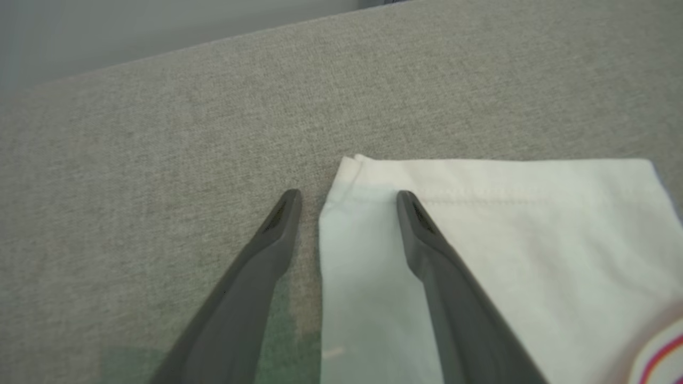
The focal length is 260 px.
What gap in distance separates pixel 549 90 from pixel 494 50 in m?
0.031

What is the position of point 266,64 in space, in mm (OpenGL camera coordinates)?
(-35, 54, -118)

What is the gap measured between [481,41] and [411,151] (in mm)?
72

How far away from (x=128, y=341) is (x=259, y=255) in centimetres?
5.8

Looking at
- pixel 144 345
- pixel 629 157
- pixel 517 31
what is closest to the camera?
pixel 144 345

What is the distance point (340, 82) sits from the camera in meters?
0.116

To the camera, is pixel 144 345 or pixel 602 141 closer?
pixel 144 345

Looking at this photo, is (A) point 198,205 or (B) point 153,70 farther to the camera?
(B) point 153,70

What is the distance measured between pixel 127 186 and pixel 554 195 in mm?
162

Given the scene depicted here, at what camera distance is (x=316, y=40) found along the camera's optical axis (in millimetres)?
124

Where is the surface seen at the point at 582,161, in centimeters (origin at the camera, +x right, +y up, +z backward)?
(9.9, 0.8, -10.4)

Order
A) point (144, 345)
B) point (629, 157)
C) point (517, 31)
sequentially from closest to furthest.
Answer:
1. point (144, 345)
2. point (629, 157)
3. point (517, 31)

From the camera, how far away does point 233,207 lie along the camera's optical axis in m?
0.096

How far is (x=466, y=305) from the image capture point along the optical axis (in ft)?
0.200

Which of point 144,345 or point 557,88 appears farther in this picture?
point 557,88

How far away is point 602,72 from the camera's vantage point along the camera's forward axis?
0.119m

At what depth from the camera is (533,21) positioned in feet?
0.430

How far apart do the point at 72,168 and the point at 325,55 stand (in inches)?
4.52

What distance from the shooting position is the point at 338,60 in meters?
0.120

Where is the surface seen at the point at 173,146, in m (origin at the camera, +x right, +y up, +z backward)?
(-0.068, 0.014, -0.103)

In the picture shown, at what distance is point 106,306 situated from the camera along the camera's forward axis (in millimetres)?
83

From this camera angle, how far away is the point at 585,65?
121mm

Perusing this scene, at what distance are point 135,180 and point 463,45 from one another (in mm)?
155
